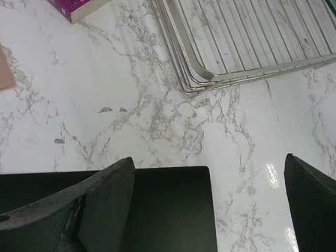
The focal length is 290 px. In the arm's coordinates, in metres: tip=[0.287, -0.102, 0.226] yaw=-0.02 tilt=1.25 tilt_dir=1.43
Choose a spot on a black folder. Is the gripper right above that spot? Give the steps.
Black folder: pixel (162, 247)
Spot straight below the gripper: (145, 203)
Gap right in the picture ≈ 0.022 m
Gap up in the picture ≈ -0.048 m
Picture right, in the arm's axes = (cos(yaw), sin(yaw)) = (cos(-0.02), sin(-0.02)) = (1.000, -0.020)
Picture up, in the arm's axes = (-sin(yaw), cos(yaw)) = (0.020, 1.000)
Move = gap right · picture right + gap up · picture up = 0.022 · (1.000, -0.020) + (-0.048) · (0.020, 1.000) = (0.021, -0.048) m
New position = tip + move = (0.287, -0.102) + (0.021, -0.048) = (0.308, -0.150) m
Distance to move = √(0.021² + (-0.048)²) = 0.052 m
Lined up (within 0.02 m)? 0.052 ≥ 0.02, so no
